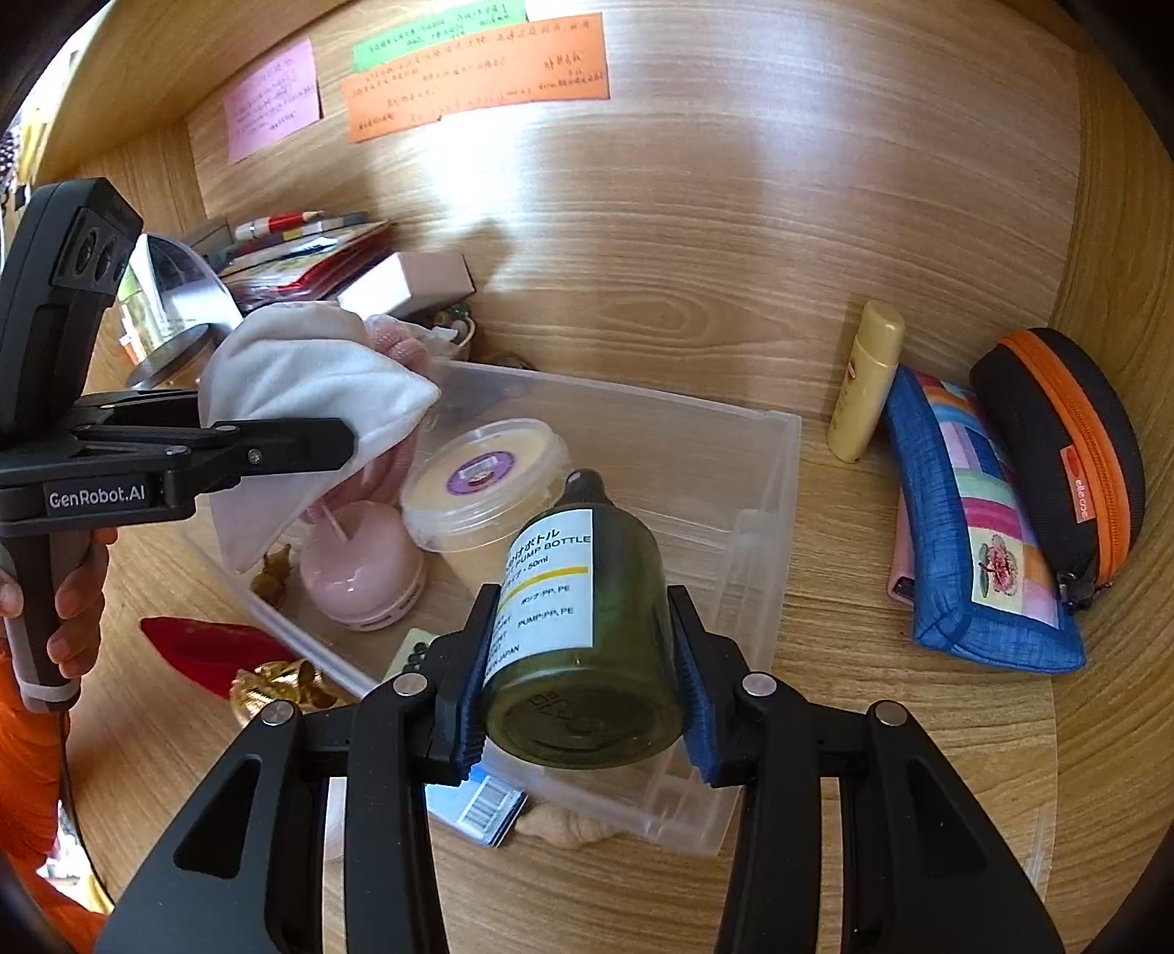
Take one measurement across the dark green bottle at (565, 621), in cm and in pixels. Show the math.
Actual size ≈ 3.7 cm
Opposite edges: (494, 631), (667, 609)
Size in pixels = √((667 − 494)² + (631 − 609)²) = 174 px
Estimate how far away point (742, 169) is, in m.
0.207
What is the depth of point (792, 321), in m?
0.262
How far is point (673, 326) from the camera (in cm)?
29.4
